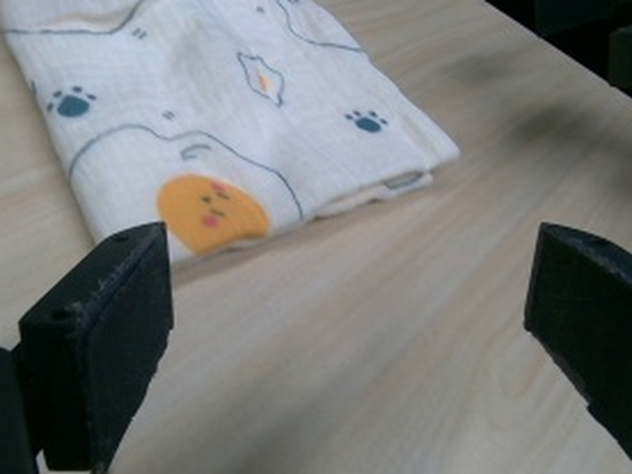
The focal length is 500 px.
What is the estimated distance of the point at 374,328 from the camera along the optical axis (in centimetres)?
16.7

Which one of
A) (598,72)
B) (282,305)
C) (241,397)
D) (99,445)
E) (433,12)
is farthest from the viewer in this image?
(598,72)

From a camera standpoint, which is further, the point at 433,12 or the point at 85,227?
the point at 433,12

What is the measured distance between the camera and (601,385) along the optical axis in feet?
0.260

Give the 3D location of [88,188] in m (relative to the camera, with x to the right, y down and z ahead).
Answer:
(-0.071, -0.015, 0.152)

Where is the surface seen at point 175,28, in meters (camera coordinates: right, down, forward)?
(-0.060, -0.089, 0.207)

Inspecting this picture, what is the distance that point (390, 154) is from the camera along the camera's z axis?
0.666 feet

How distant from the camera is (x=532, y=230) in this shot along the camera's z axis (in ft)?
0.750

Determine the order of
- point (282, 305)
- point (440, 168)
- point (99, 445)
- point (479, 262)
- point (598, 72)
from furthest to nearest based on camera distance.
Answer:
point (598, 72)
point (440, 168)
point (479, 262)
point (282, 305)
point (99, 445)

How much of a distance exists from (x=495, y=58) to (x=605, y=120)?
83mm

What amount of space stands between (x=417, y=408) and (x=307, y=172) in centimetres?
8.9

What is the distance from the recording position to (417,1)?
0.357 meters

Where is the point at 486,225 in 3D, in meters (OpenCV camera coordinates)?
(0.075, -0.005, 0.220)

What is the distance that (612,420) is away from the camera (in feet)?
0.253

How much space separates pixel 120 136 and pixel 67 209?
2.9 cm

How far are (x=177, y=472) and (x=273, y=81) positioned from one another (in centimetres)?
15.8

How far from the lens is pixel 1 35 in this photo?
19.8cm

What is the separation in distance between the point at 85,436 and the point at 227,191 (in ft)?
0.370

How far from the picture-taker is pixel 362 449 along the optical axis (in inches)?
5.55

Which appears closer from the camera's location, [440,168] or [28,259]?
[28,259]

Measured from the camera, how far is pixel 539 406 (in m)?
0.169

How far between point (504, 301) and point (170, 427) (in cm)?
13.1

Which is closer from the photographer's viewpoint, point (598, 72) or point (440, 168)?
point (440, 168)
